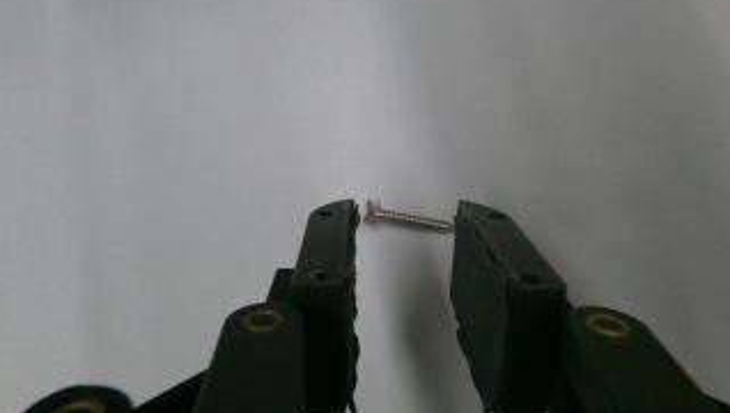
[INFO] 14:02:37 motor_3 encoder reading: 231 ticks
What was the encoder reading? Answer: The encoder reading was 231 ticks.
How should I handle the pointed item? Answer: Grip it gently by its shaft.
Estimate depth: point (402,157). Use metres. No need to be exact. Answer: ~0.14 m.
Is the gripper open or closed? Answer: The gripper is open.
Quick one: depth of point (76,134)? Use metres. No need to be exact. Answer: ~0.15 m.
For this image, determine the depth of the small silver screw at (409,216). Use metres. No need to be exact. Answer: ~0.13 m.
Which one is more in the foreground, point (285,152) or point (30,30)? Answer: Point (285,152).
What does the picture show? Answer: A small silver screw lies on a plain pale surface between the two dark jaws of a gripper.
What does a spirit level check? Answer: A spirit level checks whether a surface is perfectly horizontal or vertical.
